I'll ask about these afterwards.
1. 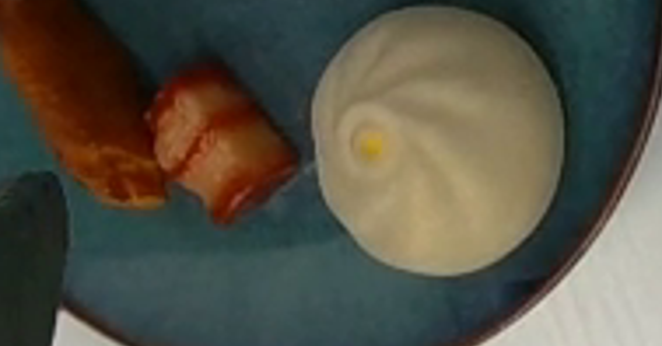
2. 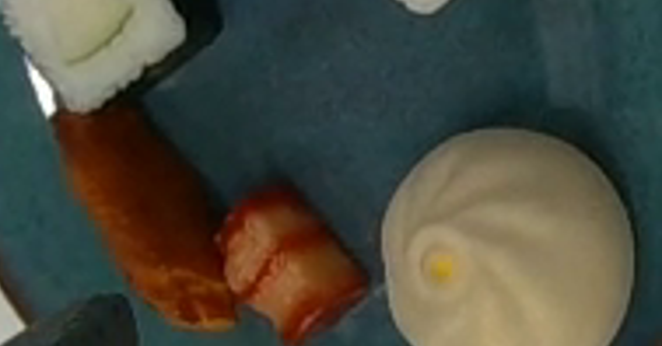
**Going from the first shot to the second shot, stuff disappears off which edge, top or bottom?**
Bottom.

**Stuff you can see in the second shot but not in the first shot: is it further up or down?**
Up.

